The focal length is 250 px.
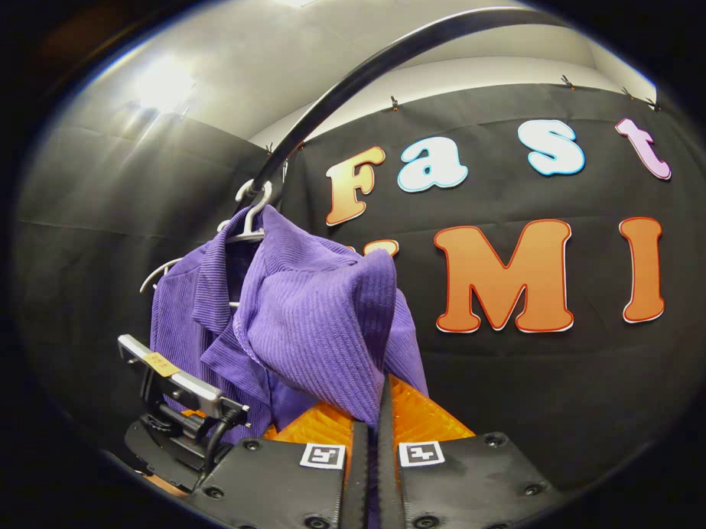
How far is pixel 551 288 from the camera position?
1.504 ft

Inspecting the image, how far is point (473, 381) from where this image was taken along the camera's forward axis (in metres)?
0.54

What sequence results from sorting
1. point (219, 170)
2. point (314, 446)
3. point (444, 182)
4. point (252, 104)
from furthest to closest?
point (252, 104)
point (219, 170)
point (444, 182)
point (314, 446)

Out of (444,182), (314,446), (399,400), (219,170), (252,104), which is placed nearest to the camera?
(314,446)

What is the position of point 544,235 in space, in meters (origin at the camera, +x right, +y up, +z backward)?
(0.488, 0.089, -0.487)

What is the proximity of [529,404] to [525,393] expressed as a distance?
4.4 cm

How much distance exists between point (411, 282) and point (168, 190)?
107.5cm

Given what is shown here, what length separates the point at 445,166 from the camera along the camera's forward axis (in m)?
0.71

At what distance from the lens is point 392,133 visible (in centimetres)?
88.6

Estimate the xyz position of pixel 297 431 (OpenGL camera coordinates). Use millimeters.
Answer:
(-25, -78, -77)

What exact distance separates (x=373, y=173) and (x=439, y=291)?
57.2 cm

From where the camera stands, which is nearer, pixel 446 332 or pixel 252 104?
pixel 446 332

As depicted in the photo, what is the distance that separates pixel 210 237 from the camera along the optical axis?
99.9 centimetres

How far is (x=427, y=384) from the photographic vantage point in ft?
2.03

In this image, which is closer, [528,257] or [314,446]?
[314,446]

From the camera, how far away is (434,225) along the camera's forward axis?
700 millimetres

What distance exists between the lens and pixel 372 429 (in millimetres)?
82

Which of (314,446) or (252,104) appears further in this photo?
(252,104)

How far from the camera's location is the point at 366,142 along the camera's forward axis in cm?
96.6

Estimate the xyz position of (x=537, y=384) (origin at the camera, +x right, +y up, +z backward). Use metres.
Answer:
(0.476, -0.354, -0.430)

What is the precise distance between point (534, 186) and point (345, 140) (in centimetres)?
87.9

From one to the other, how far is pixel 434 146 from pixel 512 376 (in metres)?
0.87

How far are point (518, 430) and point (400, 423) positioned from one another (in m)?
0.71
